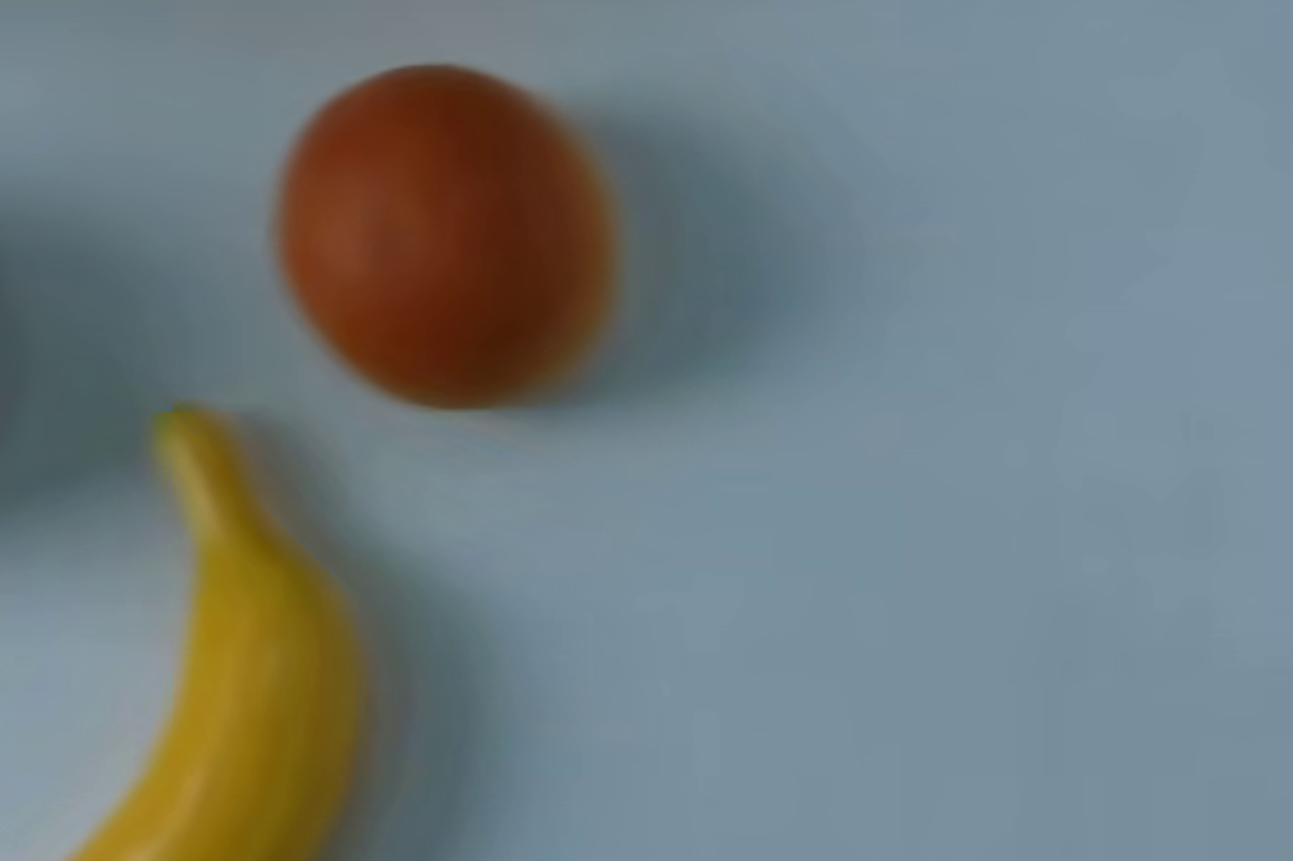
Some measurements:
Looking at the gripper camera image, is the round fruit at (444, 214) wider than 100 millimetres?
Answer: no
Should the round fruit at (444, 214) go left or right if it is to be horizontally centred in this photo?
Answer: right
